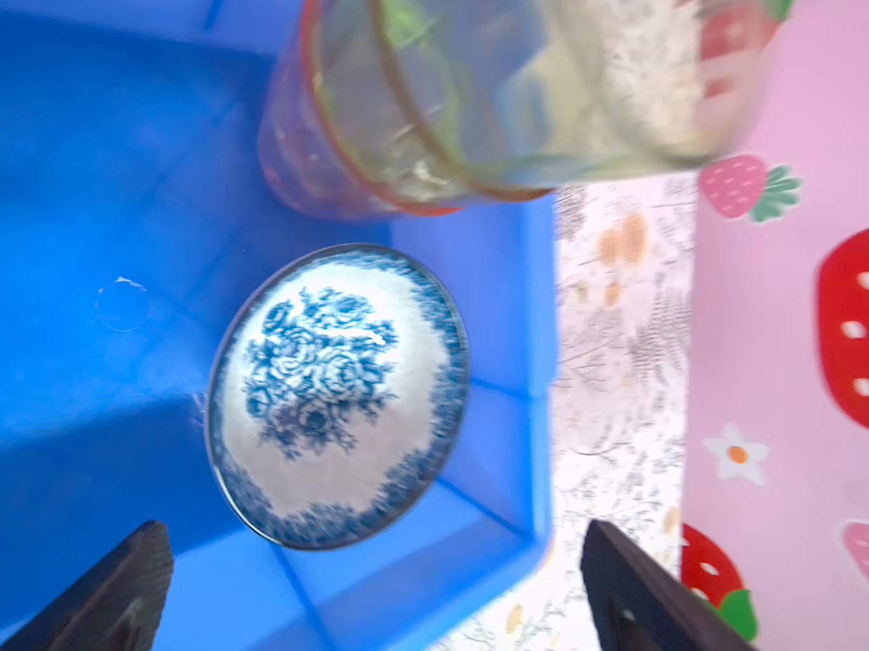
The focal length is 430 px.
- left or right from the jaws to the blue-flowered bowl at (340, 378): left
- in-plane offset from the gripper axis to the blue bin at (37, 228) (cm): 12.8 left / 3.7 up
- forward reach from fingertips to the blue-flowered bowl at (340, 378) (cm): 11.9
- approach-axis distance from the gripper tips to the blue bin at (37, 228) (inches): 3.8
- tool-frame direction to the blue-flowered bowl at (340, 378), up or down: down
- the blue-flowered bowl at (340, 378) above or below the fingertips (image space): above
